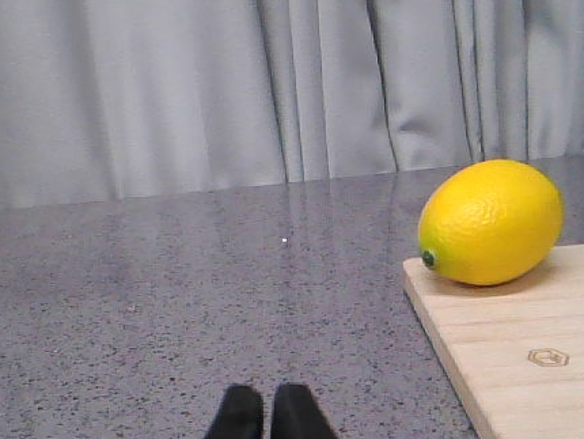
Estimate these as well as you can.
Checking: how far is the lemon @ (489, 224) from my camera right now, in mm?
350 millimeters
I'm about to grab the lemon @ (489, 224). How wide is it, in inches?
3.0 inches
